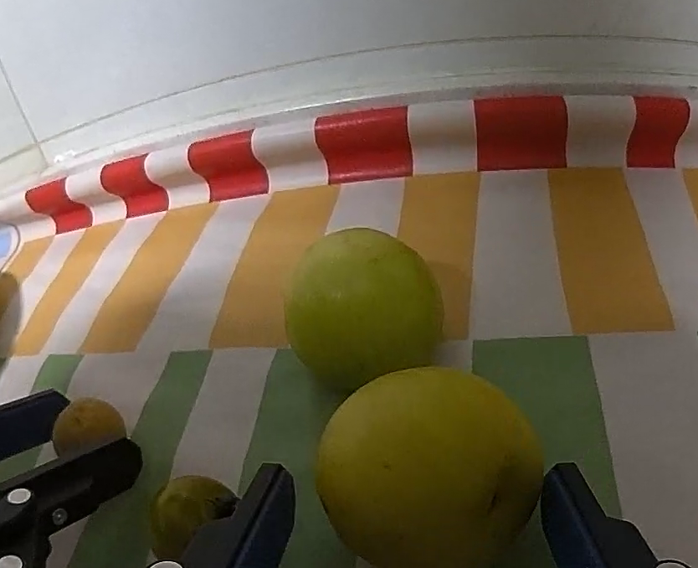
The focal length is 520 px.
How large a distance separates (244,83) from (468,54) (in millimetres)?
116

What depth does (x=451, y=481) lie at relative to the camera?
0.09m

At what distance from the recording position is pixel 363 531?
96mm

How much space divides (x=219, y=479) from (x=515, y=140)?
0.19m

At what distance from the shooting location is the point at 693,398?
128mm

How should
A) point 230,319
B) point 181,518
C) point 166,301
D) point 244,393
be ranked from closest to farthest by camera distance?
point 181,518, point 244,393, point 230,319, point 166,301

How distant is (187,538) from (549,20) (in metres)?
0.25

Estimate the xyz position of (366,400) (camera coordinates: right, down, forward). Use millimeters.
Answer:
(3, 25, 107)

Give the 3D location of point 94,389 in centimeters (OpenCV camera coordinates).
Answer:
(-10.8, 4.1, 19.4)

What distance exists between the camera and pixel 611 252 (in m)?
0.18

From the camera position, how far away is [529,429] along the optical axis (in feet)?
0.35

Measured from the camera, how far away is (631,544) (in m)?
0.07

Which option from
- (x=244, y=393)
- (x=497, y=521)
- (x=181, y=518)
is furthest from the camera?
(x=244, y=393)

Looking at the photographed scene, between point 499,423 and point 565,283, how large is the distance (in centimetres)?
9.5

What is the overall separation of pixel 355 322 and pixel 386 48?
0.519 ft

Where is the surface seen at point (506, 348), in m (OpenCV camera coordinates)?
(0.051, 0.021, 0.161)

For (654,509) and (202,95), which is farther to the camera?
(202,95)

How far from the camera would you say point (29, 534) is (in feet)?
0.32

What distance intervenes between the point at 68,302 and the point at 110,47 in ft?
0.47

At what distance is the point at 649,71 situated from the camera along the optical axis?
20.8 cm

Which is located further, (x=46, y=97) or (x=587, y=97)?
(x=46, y=97)

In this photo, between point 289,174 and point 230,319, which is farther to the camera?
point 289,174

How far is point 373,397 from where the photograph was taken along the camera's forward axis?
107 millimetres
